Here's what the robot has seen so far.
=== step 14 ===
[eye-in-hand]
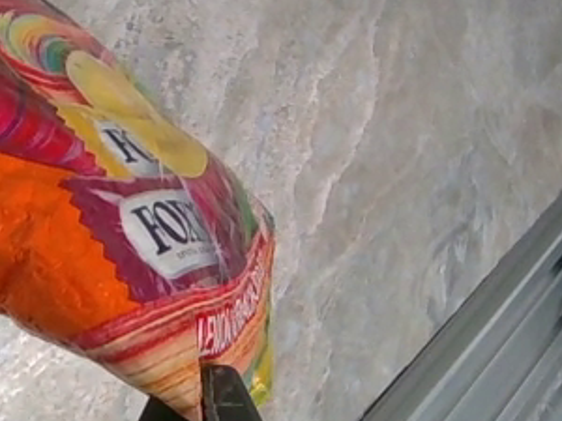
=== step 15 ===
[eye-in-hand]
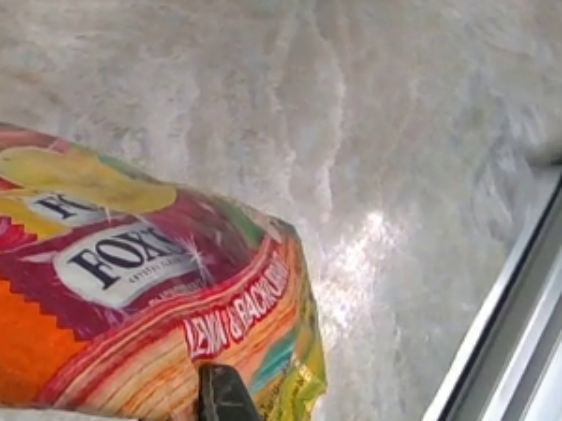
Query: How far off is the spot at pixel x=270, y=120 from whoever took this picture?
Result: 12.4 inches
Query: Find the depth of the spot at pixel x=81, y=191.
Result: 4.3 inches
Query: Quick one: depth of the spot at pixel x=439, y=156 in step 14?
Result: 13.8 inches
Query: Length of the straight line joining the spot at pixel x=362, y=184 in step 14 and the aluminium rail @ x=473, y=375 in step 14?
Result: 4.9 inches
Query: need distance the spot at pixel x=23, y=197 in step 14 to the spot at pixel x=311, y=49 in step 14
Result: 8.8 inches
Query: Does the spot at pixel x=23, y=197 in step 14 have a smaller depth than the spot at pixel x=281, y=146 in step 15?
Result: yes
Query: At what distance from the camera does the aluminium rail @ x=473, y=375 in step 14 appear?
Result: 14.8 inches
